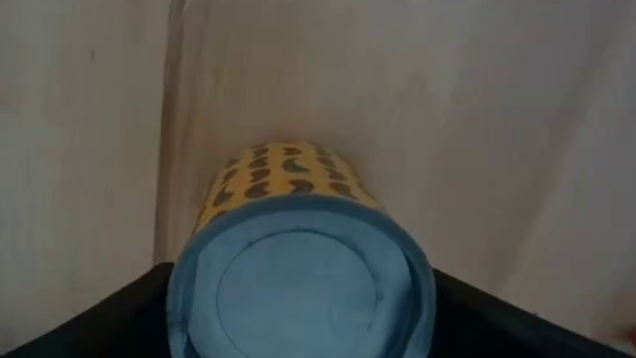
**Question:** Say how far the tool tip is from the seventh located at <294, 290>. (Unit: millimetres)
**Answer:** 12 millimetres.

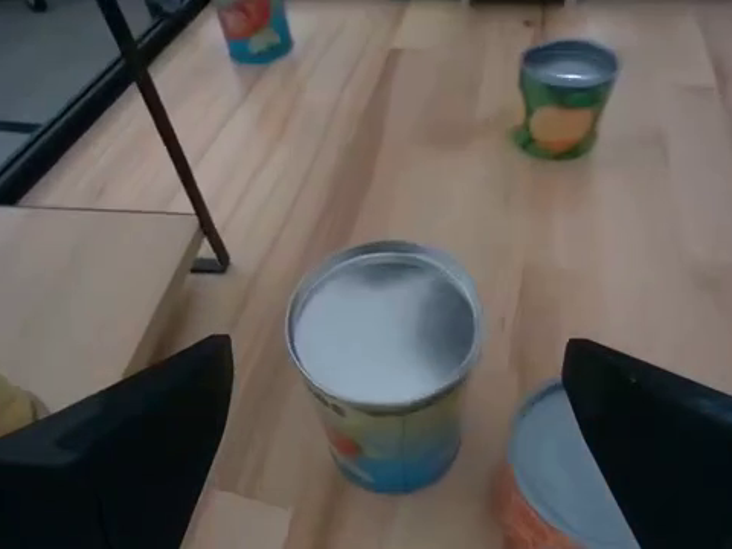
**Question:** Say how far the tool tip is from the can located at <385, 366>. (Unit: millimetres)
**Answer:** 54 millimetres.

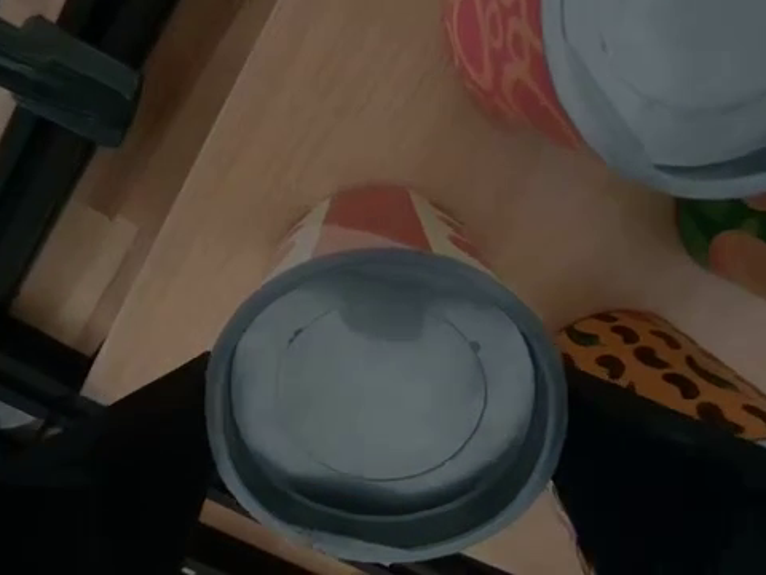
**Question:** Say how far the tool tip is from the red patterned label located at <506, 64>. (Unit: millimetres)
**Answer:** 67 millimetres.

